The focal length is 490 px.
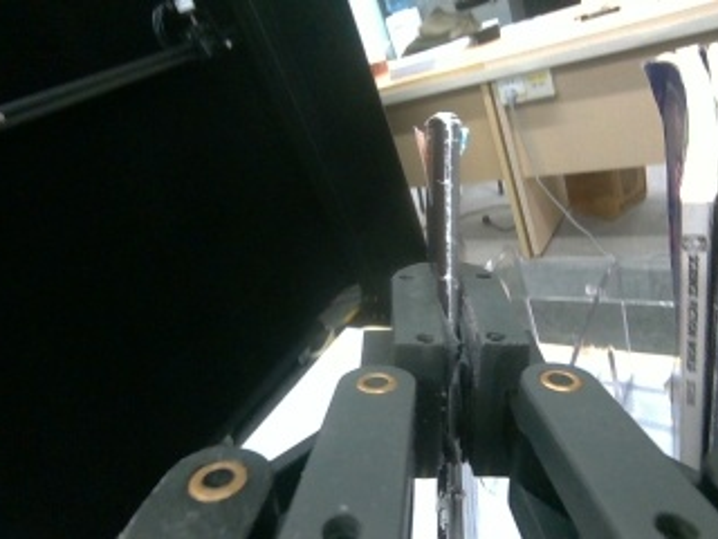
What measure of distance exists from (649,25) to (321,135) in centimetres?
93.0

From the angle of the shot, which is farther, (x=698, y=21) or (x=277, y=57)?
(x=277, y=57)

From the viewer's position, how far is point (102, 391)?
1167mm

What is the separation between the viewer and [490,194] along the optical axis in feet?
7.78

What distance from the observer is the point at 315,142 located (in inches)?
59.75

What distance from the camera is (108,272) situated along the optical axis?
3.848 feet

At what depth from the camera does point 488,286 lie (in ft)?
0.31

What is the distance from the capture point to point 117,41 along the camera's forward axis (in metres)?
1.19

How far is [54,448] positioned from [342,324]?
3.130 ft

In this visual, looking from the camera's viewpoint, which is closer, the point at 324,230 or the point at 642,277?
the point at 642,277

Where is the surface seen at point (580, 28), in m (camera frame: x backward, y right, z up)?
(-1.381, 0.650, 0.710)

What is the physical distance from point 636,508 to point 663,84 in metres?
0.27

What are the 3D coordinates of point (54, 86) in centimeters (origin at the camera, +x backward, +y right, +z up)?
(-108.6, -64.5, 39.0)

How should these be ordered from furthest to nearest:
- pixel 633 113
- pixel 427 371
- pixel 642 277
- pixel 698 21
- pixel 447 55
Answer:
pixel 447 55 → pixel 642 277 → pixel 633 113 → pixel 698 21 → pixel 427 371

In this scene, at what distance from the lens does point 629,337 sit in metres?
0.40

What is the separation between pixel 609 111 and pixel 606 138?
8.4cm

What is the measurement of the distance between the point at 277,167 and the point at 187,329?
563 mm

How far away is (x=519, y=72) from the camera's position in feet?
4.70

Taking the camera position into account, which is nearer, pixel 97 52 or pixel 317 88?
pixel 97 52

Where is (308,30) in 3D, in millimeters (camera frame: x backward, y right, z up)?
(-1326, -134, 645)

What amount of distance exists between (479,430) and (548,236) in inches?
75.02

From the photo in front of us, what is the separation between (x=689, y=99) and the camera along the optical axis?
18.2 cm

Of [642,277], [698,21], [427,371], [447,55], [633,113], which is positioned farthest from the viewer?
[447,55]
